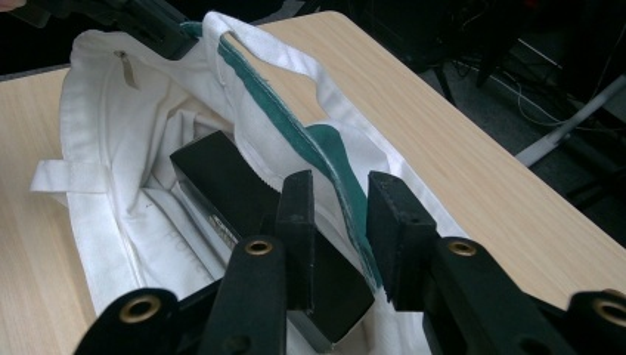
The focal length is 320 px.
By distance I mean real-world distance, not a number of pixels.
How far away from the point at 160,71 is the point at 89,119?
2.62 inches

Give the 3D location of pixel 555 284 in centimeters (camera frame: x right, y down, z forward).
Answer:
(24.5, 10.6, 31.8)

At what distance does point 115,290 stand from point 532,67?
7.473 ft

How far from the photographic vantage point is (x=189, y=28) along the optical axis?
19.3 centimetres

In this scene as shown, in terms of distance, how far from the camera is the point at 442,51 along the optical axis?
1.617 m

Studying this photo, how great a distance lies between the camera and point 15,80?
335mm

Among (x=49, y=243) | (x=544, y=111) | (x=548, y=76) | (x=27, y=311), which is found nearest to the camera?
(x=27, y=311)

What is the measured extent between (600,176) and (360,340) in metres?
1.681

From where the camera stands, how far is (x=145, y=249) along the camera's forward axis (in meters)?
0.235

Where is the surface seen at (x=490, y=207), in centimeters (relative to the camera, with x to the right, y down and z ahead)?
(20.2, 3.3, 35.9)

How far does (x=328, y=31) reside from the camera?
0.506 metres

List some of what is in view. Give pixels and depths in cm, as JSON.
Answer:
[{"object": "black box", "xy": [222, 173], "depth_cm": 25.0}]

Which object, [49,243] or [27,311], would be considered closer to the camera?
[27,311]

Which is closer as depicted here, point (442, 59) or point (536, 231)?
point (536, 231)

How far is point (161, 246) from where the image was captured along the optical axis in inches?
9.49

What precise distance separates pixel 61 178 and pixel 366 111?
0.324 meters

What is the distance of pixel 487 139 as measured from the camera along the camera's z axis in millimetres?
426

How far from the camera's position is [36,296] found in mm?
229
